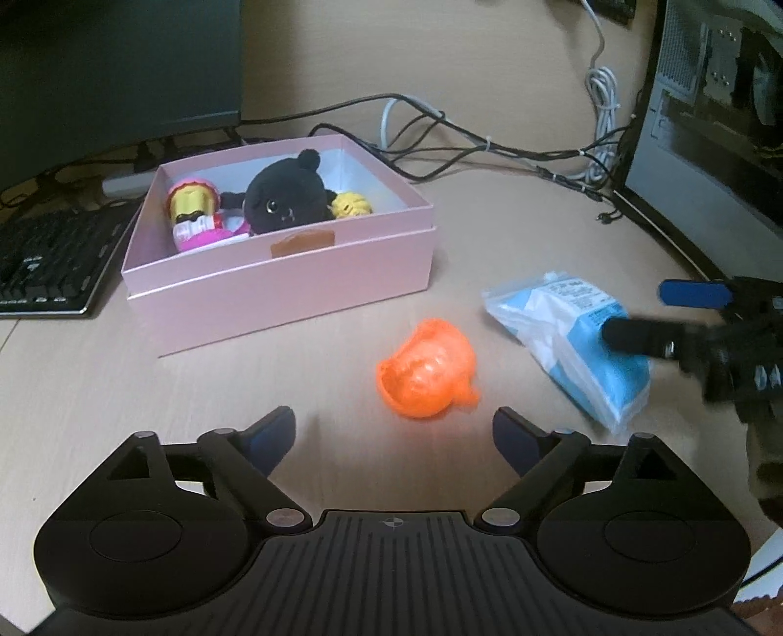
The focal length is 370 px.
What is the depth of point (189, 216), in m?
0.27
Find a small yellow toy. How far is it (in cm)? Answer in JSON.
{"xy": [353, 206], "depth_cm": 27.9}
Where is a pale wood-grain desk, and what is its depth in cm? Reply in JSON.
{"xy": [245, 387], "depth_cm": 19.5}
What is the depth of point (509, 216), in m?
0.38
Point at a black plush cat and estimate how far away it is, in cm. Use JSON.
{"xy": [287, 198], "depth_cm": 25.2}
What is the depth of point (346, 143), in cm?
33.9
